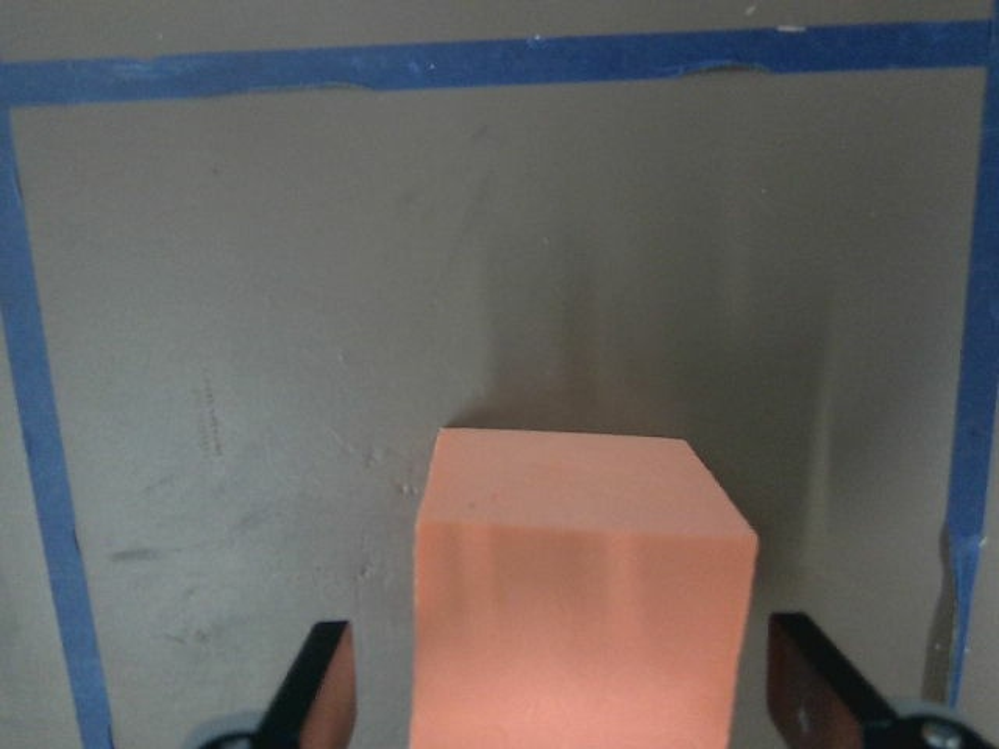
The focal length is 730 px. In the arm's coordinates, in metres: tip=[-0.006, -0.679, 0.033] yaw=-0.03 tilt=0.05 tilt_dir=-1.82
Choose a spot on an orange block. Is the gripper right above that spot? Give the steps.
Orange block: at (584, 560)
Going straight down, the gripper lands at: (556, 637)
Offset right in the picture ≈ 0.004 m
Offset up in the picture ≈ 0.031 m
Picture right, in the arm's axes = (cos(yaw), sin(yaw)) = (cos(-0.03), sin(-0.03)) = (1.000, -0.030)
Picture up, in the arm's axes = (-sin(yaw), cos(yaw)) = (0.030, 1.000)
Move = offset right · picture right + offset up · picture up = 0.004 · (1.000, -0.030) + 0.031 · (0.030, 1.000) = (0.005, 0.031) m
Target = tip + move = (-0.006, -0.679) + (0.005, 0.031) = (-0.001, -0.648) m
Length of the move = √(0.005² + 0.031²) = 0.031 m
Lined up (within 0.02 m)? 0.031 ≥ 0.02, so no
